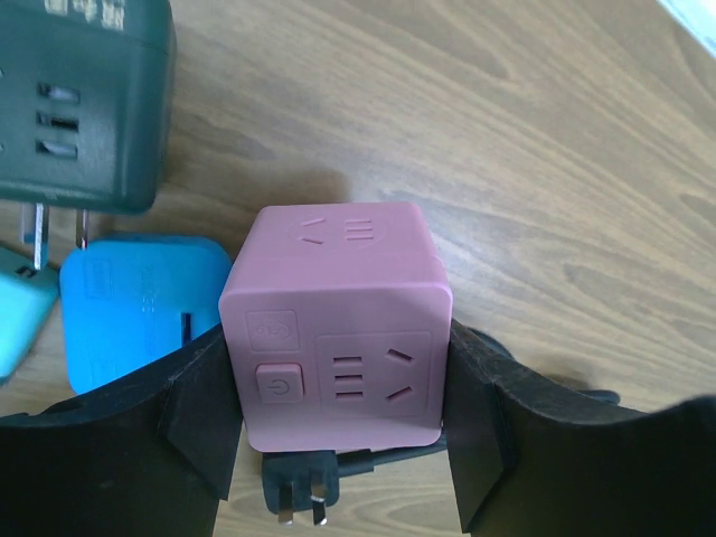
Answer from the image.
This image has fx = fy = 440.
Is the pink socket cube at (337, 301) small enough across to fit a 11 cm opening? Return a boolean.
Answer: true
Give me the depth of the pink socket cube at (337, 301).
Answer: 10.7 cm
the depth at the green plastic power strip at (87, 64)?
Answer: 9.8 cm
